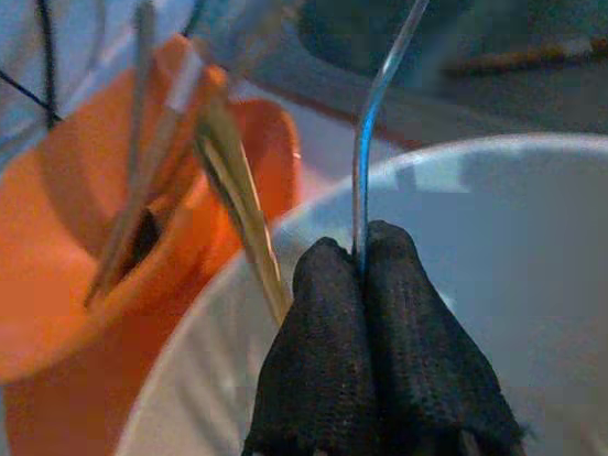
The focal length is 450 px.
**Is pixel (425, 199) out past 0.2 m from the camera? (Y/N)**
N

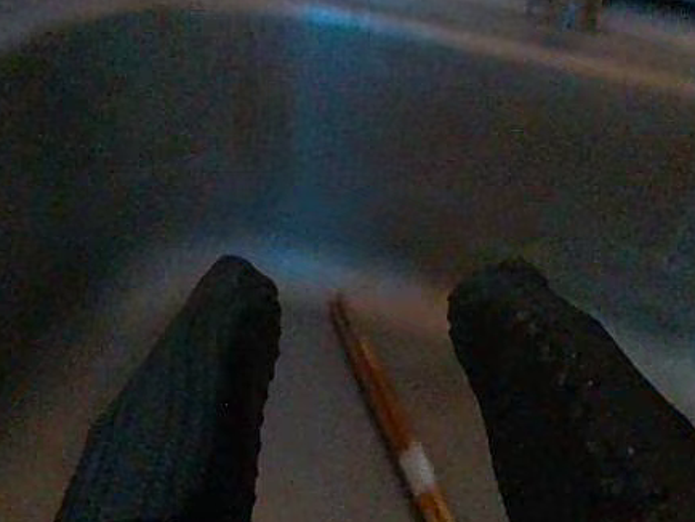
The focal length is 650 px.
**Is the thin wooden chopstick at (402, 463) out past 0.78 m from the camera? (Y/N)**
N

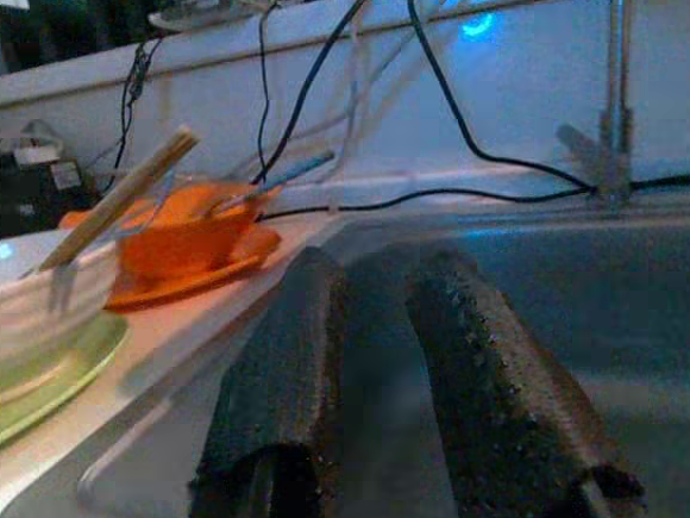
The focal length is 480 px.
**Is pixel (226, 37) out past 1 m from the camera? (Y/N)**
N

